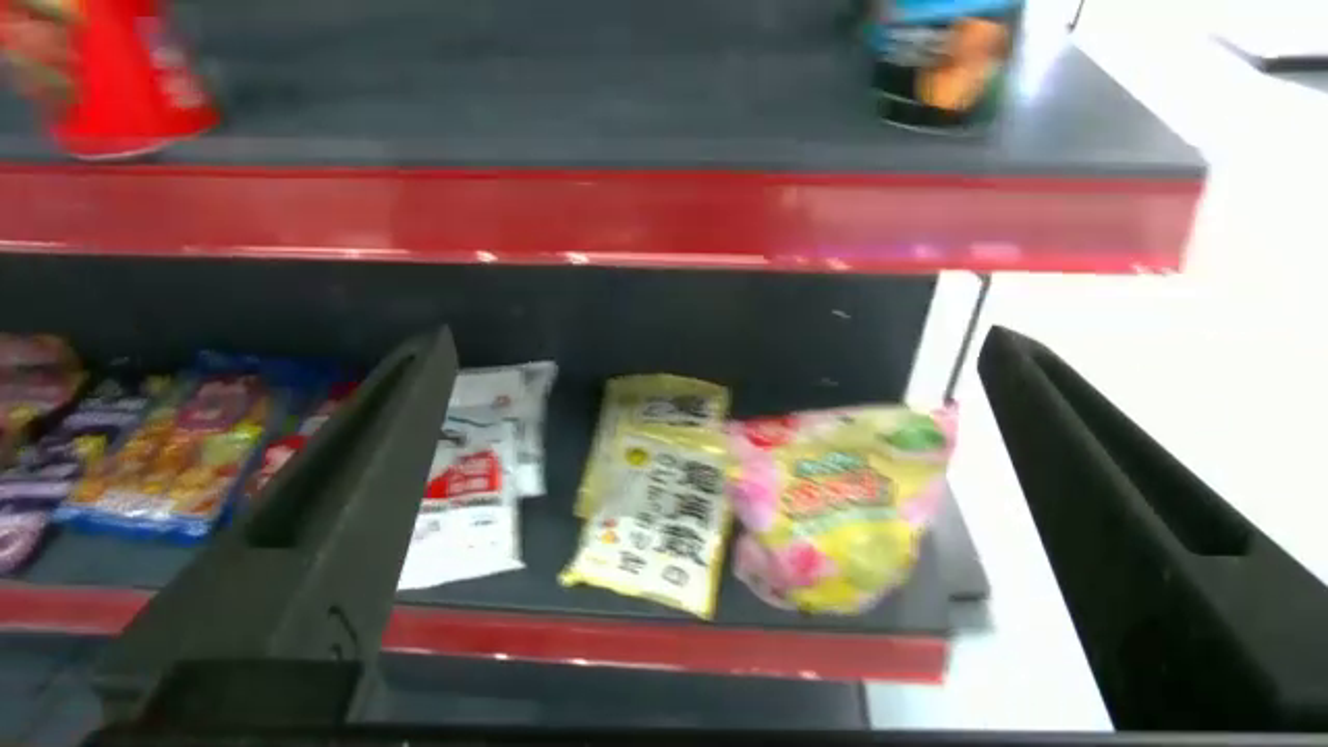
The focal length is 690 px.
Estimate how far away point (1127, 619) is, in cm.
8.3
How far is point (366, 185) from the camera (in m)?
0.29
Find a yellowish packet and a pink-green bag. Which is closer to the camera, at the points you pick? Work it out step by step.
Yellowish packet: at (665, 499), depth ≈ 64.8 cm
Pink-green bag: at (843, 509), depth ≈ 52.6 cm
Compare the depths: 52.6 < 64.8
Closer: pink-green bag
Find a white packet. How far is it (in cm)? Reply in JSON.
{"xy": [478, 467], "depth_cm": 65.5}
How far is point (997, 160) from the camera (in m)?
0.28
